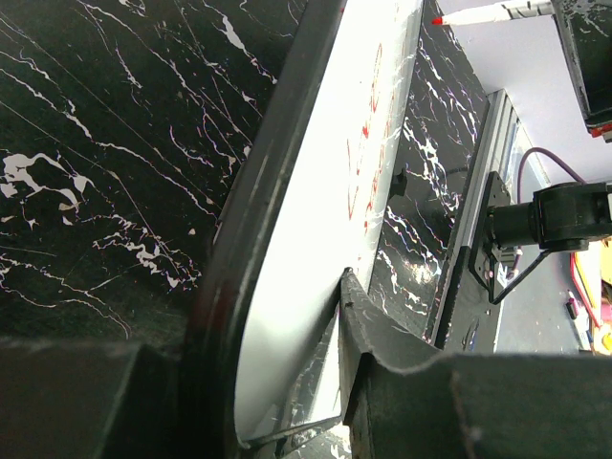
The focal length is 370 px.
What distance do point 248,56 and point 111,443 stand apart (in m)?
0.329

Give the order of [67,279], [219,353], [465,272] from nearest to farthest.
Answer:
1. [219,353]
2. [67,279]
3. [465,272]

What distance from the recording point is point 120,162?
0.767ft

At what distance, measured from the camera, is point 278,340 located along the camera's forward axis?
86 mm

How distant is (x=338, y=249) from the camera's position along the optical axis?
0.130 metres

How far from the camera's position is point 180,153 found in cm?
26.1

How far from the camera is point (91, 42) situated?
23.1cm

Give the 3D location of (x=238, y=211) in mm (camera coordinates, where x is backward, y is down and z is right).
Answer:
(-73, -4, -13)

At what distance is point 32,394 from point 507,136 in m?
0.788

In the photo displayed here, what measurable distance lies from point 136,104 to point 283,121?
206 mm

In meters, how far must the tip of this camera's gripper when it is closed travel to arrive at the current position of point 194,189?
0.148

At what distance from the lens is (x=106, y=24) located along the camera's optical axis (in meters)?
0.239

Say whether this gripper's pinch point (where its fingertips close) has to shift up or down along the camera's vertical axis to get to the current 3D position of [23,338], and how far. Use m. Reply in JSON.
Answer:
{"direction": "down", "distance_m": 0.035}

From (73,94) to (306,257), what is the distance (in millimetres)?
207

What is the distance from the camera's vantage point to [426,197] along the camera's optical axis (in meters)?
0.474

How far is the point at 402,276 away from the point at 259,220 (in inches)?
14.47

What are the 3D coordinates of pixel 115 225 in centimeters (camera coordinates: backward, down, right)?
(-22.7, -0.5, -11.8)

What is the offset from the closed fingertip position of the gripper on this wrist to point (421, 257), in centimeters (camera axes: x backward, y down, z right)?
(-29.9, 1.0, 13.9)

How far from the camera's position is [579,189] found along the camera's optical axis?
18.75 inches

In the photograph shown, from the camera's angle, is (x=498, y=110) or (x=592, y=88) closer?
(x=592, y=88)

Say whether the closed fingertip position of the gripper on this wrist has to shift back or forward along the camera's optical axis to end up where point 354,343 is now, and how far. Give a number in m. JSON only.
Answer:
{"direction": "back", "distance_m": 0.068}

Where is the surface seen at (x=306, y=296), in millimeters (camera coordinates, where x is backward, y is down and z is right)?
(-102, 17, 0)

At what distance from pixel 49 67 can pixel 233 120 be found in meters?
0.122

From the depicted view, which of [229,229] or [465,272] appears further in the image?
[465,272]

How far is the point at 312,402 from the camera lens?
126 mm

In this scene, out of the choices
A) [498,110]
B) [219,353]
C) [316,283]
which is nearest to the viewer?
[219,353]

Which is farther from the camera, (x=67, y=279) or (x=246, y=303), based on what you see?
(x=67, y=279)
